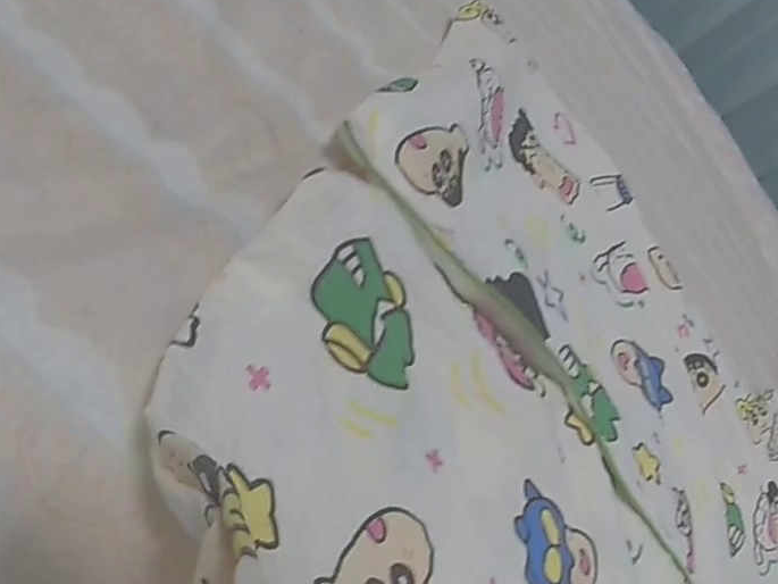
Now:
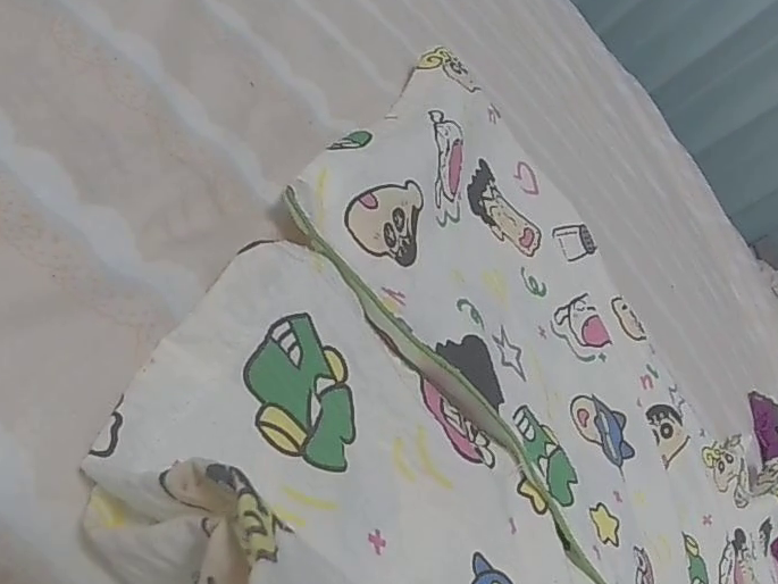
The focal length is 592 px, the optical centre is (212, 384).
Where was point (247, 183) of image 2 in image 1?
[301, 124]
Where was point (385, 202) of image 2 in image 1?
[433, 144]
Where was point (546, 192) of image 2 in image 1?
[583, 143]
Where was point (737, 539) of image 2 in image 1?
[770, 491]
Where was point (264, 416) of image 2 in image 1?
[329, 333]
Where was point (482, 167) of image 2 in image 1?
[521, 117]
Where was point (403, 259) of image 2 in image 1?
[451, 199]
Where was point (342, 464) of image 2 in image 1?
[403, 382]
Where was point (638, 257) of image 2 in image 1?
[671, 211]
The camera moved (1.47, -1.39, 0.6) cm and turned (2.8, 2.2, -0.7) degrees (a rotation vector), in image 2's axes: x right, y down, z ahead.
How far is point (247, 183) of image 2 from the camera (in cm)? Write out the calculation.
Same point in image 1: (301, 124)
Lens distortion: too large to triangulate
Depth ≈ 22.0 cm
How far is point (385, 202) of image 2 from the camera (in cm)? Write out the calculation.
Same point in image 1: (433, 144)
Lens distortion: too large to triangulate
Depth ≈ 25.5 cm
